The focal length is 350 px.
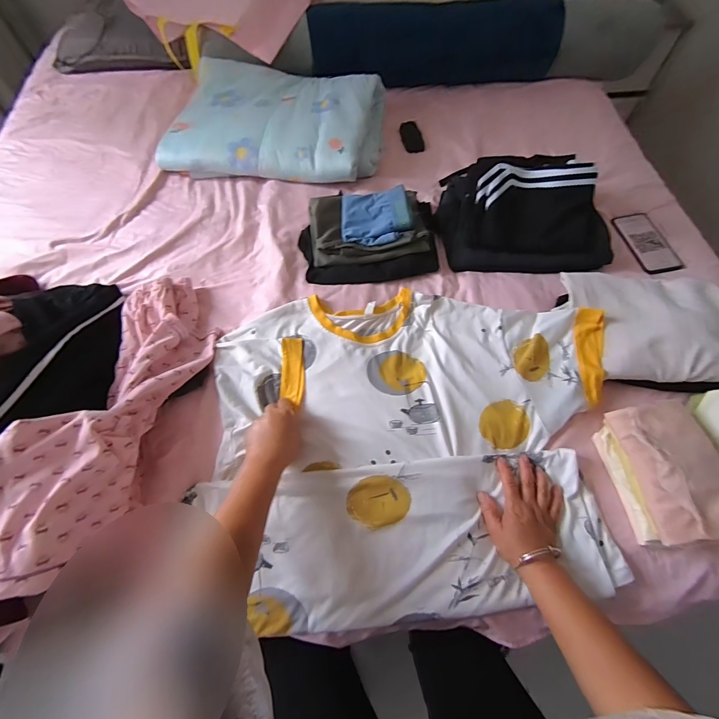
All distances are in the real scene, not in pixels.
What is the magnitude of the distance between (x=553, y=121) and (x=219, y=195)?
3.014 ft

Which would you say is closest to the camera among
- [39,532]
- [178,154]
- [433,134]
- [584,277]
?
[39,532]

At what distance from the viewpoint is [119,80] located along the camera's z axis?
1118mm

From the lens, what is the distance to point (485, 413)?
591 millimetres

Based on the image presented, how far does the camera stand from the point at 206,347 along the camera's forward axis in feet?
2.095

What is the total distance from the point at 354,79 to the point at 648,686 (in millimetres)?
1204

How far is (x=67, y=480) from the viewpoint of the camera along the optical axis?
0.446 meters

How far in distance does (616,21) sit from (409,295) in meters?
1.005

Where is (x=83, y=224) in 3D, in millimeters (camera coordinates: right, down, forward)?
(-644, -314, 824)

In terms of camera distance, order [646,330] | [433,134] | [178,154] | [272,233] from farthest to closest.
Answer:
[433,134] → [178,154] → [272,233] → [646,330]

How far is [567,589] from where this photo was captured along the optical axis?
43.7cm

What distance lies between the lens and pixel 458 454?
0.563 m

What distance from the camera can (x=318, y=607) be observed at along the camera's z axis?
47.5cm

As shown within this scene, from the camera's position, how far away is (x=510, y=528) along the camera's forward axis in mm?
499

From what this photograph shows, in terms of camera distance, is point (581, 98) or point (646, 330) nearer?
point (646, 330)

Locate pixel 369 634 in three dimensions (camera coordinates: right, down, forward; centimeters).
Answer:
(1.4, 37.8, 48.5)

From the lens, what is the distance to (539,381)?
60.7 cm

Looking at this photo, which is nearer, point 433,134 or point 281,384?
point 281,384

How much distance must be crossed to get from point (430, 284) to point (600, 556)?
522mm

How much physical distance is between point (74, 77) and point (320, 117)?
90.7cm

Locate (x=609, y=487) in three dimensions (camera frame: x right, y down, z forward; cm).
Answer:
(38.6, 19.8, 54.5)

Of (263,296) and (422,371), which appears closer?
(422,371)

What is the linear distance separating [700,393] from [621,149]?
68.1cm
